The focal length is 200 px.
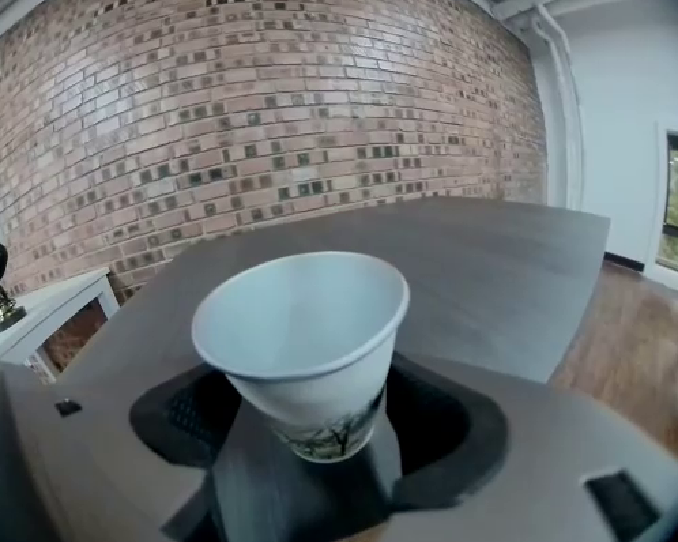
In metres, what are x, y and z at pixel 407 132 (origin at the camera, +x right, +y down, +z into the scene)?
(0.351, -0.661, 0.861)

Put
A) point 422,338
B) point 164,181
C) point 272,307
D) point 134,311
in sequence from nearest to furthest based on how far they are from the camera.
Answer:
1. point 272,307
2. point 422,338
3. point 134,311
4. point 164,181

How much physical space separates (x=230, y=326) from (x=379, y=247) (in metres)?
0.311

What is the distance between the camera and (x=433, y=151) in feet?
3.134

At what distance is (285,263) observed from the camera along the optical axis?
9.8 centimetres

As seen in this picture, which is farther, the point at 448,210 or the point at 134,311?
the point at 448,210

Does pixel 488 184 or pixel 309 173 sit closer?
pixel 309 173

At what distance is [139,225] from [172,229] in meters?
0.138

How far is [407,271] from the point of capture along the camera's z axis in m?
0.271

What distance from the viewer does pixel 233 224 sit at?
0.704m

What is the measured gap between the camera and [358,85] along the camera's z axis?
69.4 centimetres

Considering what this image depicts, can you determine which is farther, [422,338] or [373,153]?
[373,153]

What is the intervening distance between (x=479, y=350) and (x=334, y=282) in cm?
13.1

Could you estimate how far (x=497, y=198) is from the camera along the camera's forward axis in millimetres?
1312

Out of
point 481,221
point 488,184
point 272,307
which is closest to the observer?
point 272,307

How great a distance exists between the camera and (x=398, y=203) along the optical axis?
2.879ft

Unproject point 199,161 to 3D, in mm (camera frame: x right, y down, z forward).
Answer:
(-496, -393, 575)

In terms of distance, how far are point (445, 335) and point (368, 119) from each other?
0.937 meters

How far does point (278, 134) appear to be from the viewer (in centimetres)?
65.4

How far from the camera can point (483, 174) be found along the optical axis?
117.5 centimetres

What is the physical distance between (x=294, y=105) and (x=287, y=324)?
0.865 metres

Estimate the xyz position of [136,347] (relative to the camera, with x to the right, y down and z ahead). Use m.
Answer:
(-0.226, 0.095, 0.164)

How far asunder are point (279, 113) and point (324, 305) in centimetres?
83.5
